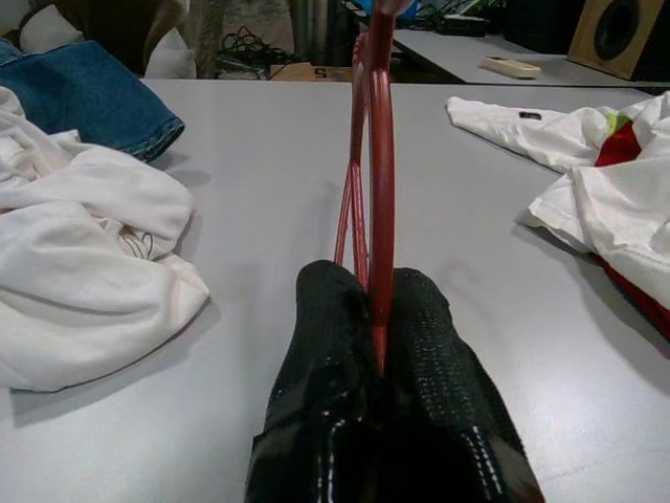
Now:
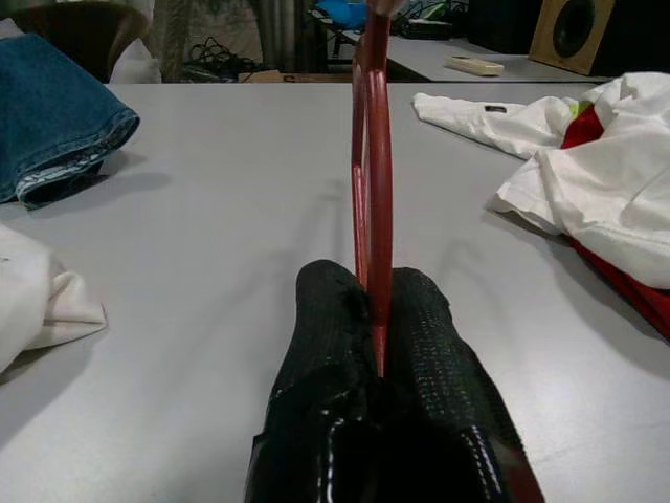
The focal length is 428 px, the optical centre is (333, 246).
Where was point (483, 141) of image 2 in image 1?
[516, 151]
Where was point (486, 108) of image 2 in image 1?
[520, 115]
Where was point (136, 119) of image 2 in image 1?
[182, 127]
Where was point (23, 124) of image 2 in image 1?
[83, 128]
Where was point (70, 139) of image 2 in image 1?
[125, 145]
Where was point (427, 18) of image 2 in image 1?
[463, 13]
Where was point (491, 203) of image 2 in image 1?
[522, 217]
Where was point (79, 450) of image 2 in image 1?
[144, 438]
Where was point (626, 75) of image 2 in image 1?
[667, 94]
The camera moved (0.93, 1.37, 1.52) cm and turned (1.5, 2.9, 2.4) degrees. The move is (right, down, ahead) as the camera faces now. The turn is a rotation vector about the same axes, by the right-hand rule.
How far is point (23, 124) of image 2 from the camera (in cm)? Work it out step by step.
In image 1: (83, 128)
Lens distortion: small
Without the rotation = (83, 128) rotated by (-1.5, -2.9, -2.4) degrees = (50, 148)
Disparity in x = 50 - 23 = 27 px
Pixels from centre = 50 - 333 = -283 px
Depth = (focal length × move right - pixels from centre × move ahead) / disparity = (428 × 0.93 - (-283) × 1.52) / 27 = (398.04 - (-430.16)) / 27 = 828.2 / 27 = 30.7 cm
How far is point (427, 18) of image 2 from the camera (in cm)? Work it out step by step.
In image 1: (463, 13)
Lens distortion: small
Without the rotation = (463, 13) rotated by (-1.5, -2.9, -2.4) degrees = (429, 26)
Disparity in y = 26 - 18 = 8 px, too small to triangulate
Estimated depth ≈ 127.0 cm
